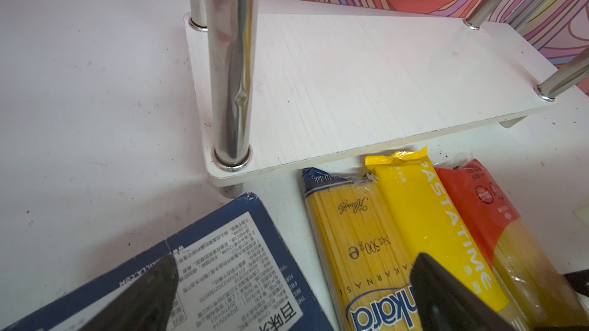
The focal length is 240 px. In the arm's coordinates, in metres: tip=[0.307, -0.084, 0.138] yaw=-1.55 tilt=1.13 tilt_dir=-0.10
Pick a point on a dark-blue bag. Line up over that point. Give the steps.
Dark-blue bag: pixel (284, 273)
Spot straight below the gripper: (269, 287)
Gap right in the image ≈ 0.009 m
Gap up in the image ≈ 0.008 m
Image right, in the arm's axes = (cos(yaw), sin(yaw)) = (cos(-1.55), sin(-1.55)) = (0.021, -1.000)
Image up, in the arm's axes = (-sin(yaw), cos(yaw)) = (1.000, 0.021)
Move = gap right · image right + gap up · image up = 0.009 · (0.021, -1.000) + 0.008 · (1.000, 0.021) = (0.008, -0.009) m
Goal = tip + move = (0.307, -0.084) + (0.008, -0.009) = (0.315, -0.093) m
Distance to move = √(0.008² + (-0.009)²) = 0.012 m
Lined up already (within 0.02 m)? 0.012 < 0.02, so yes
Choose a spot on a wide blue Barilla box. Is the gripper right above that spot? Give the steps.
Wide blue Barilla box: pixel (231, 276)
Spot straight below the gripper: (269, 287)
Gap right in the image ≈ -0.023 m
Gap up in the image ≈ 0.005 m
Image right, in the arm's axes = (cos(yaw), sin(yaw)) = (cos(-1.55), sin(-1.55)) = (0.021, -1.000)
Image up, in the arm's axes = (-sin(yaw), cos(yaw)) = (1.000, 0.021)
Move = gap right · image right + gap up · image up = -0.023 · (0.021, -1.000) + 0.005 · (1.000, 0.021) = (0.005, 0.023) m
Goal = tip + move = (0.307, -0.084) + (0.005, 0.023) = (0.312, -0.061) m
Distance to move = √(0.005² + 0.023²) = 0.024 m
Lined up (within 0.02 m)? 0.024 ≥ 0.02, so no
